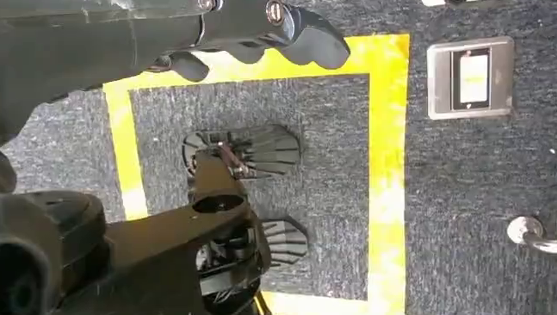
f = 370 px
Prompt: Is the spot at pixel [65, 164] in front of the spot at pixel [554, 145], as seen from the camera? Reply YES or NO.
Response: NO.

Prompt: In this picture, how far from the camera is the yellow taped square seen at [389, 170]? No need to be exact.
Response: 0.63 m.

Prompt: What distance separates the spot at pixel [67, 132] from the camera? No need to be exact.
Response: 0.79 m.

